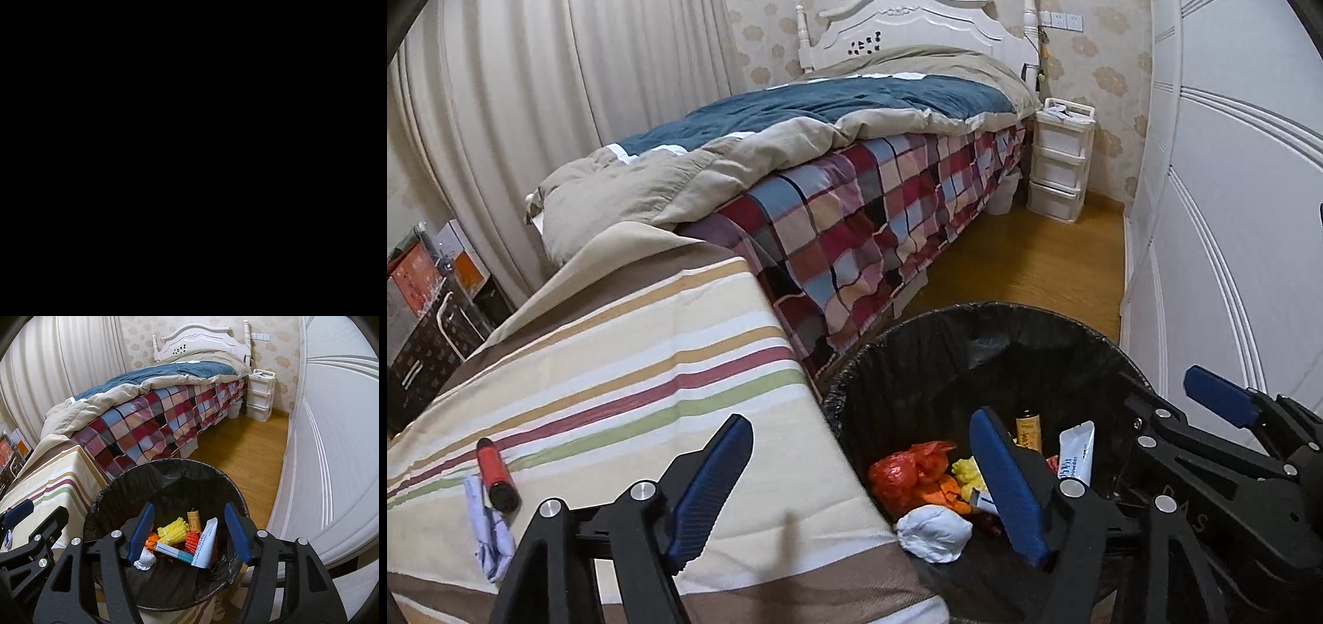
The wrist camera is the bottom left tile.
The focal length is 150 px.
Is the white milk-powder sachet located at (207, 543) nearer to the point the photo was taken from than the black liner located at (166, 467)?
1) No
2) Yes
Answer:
2) Yes
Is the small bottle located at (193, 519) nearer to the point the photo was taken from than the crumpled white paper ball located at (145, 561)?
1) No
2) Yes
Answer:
1) No
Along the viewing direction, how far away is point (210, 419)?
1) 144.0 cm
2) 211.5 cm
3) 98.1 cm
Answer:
3) 98.1 cm
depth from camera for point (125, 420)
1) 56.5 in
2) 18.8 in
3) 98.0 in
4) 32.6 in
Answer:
2) 18.8 in
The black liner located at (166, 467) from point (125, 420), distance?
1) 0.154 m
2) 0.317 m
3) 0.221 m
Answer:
2) 0.317 m
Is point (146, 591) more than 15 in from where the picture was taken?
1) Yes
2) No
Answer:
2) No
